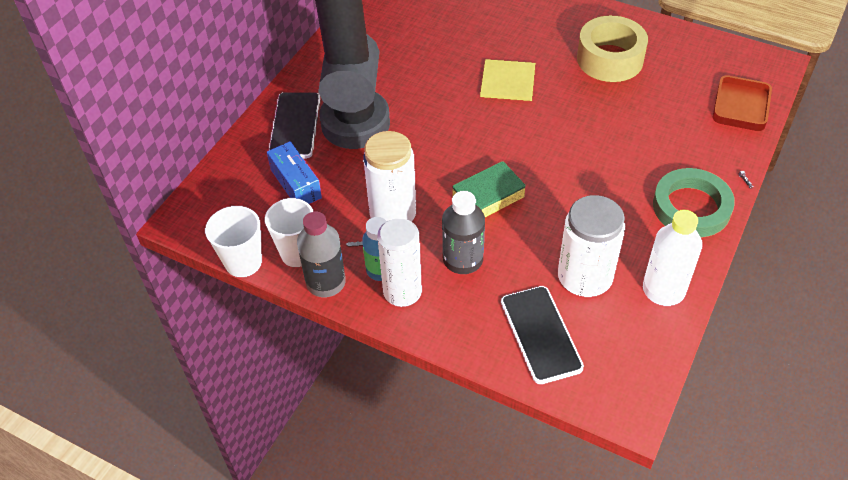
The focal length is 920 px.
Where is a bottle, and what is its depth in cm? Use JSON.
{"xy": [321, 256], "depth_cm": 120.9}
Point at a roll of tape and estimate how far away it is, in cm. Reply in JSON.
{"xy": [699, 183], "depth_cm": 137.5}
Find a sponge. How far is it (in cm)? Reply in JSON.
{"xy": [493, 188], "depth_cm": 136.1}
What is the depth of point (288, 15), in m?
1.531
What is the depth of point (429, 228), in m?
1.353
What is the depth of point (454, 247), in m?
1.256
